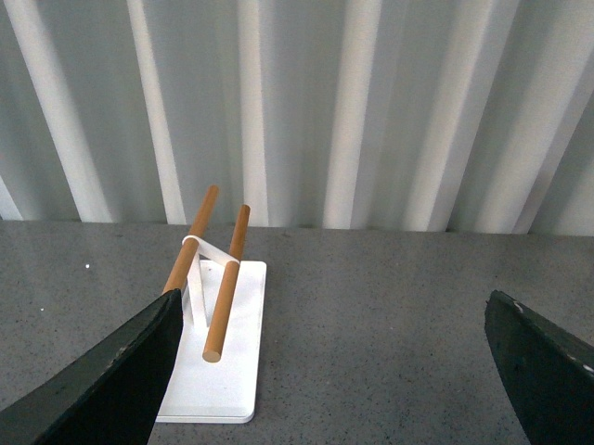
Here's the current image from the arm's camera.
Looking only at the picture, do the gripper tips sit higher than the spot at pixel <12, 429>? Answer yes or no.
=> Yes.
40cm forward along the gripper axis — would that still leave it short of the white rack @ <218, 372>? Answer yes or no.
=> No.
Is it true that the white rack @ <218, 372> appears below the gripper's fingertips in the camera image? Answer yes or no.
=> Yes.
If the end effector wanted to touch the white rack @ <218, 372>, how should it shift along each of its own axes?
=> 9.5cm left, 27.5cm down and 19.8cm forward.
